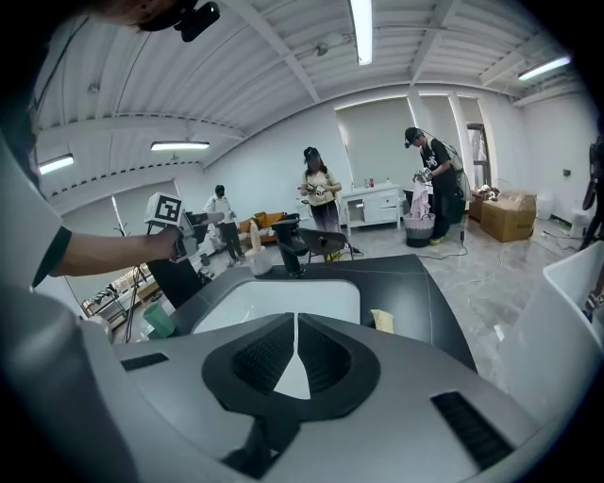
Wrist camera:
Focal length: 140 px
Q1. Depth order question: does the point at column 310, row 231 come after the point at column 313, row 294 going away from the camera? Write 1 for yes and 0 for no.
A1. 1

Q2. Measure the point at column 364, row 218 to the point at column 331, row 215, straight line.
A2. approx 1.01 metres

Q3. How far is the point at column 364, row 218 from where the picture was taken?
A3. Roughly 2.45 metres.

Q4. how far away is the point at column 230, row 128 from the camera in this shot
A4. I'd estimate 2.46 metres.

Q5. Tell me if the point at column 277, row 281 is nearer to the camera than 0.7 metres. Write 1 for yes and 0 for no.
A5. 1

Q6. From where this photo was taken, how far away is the point at column 328, row 114?
A6. That's 2.32 metres.

Q7. I'd like the distance from the camera to the point at column 331, row 215.
A7. 1.81 metres, roughly.

Q8. How far would I have to move to get from the point at column 310, row 231 to the point at column 277, row 281 in a straight line?
A8. Roughly 0.92 metres in a straight line.

